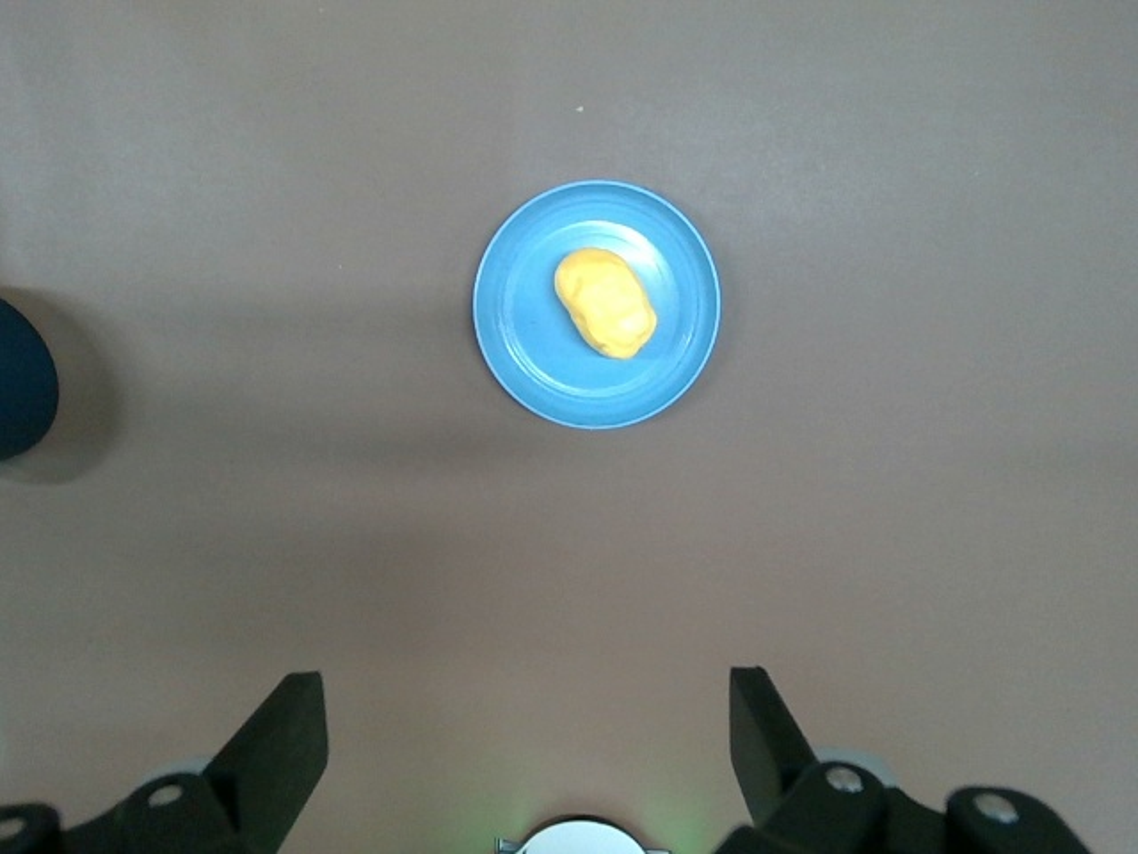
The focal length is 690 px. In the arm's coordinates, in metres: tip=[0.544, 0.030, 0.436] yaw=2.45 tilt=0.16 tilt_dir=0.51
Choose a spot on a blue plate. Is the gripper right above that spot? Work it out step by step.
Blue plate: pixel (539, 356)
Spot straight below the gripper: (583, 368)
Error right in the picture ≈ -0.036 m
Error up in the picture ≈ 0.010 m
Picture right, in the arm's axes = (cos(yaw), sin(yaw)) = (cos(2.45), sin(2.45)) = (-0.770, 0.638)
Picture up, in the arm's axes = (-sin(yaw), cos(yaw)) = (-0.638, -0.770)
Move = error right × picture right + error up × picture up = -0.036 × (-0.770, 0.638) + 0.010 × (-0.638, -0.770) = (0.021, -0.031) m
Target = tip + move = (0.544, 0.030) + (0.021, -0.031) = (0.565, -0.001) m
Distance to move = √(0.021² + (-0.031)²) = 0.037 m
Lined up (within 0.02 m)? 0.037 ≥ 0.02, so no
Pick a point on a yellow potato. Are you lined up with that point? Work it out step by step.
Yellow potato: pixel (601, 294)
Spot straight below the gripper: (583, 368)
Error right in the picture ≈ 0.016 m
Error up in the picture ≈ 0.064 m
Picture right, in the arm's axes = (cos(yaw), sin(yaw)) = (cos(2.45), sin(2.45)) = (-0.770, 0.638)
Picture up, in the arm's axes = (-sin(yaw), cos(yaw)) = (-0.638, -0.770)
Move = error right × picture right + error up × picture up = 0.016 × (-0.770, 0.638) + 0.064 × (-0.638, -0.770) = (-0.053, -0.039) m
Target = tip + move = (0.544, 0.030) + (-0.053, -0.039) = (0.491, -0.009) m
Distance to move = √((-0.053)² + (-0.039)²) = 0.066 m
Lined up (within 0.02 m)? 0.066 ≥ 0.02, so no
